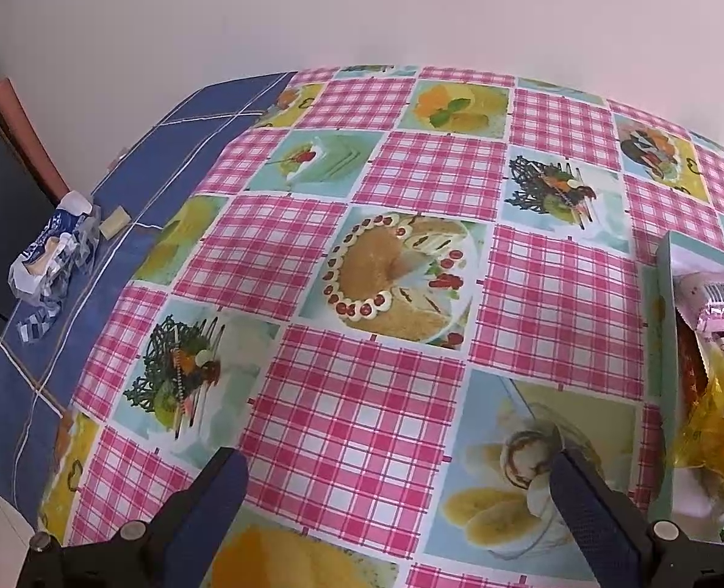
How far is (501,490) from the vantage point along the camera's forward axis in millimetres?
176

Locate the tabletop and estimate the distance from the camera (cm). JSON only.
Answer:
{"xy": [373, 317], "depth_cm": 25.5}

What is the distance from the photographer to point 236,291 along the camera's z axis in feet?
0.953

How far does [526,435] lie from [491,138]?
0.302 metres

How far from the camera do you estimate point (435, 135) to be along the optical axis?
0.372 m

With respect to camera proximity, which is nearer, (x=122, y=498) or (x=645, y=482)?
(x=645, y=482)

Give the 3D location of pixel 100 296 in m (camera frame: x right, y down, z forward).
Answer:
(-0.277, -0.008, 0.327)

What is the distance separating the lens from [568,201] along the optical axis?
29.2 cm

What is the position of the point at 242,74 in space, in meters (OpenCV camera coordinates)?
(-0.226, -0.411, 0.585)

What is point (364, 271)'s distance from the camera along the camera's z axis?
279 mm

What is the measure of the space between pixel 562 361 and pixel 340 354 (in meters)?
0.146

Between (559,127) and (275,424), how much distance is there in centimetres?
41.0

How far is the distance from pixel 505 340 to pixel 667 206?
0.250 metres

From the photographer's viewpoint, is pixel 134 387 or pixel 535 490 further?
pixel 134 387

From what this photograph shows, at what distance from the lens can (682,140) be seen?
0.322 meters

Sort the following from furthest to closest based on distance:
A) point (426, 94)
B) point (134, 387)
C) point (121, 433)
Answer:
point (426, 94), point (134, 387), point (121, 433)

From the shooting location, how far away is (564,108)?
36.8 cm

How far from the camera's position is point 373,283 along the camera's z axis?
0.272 metres
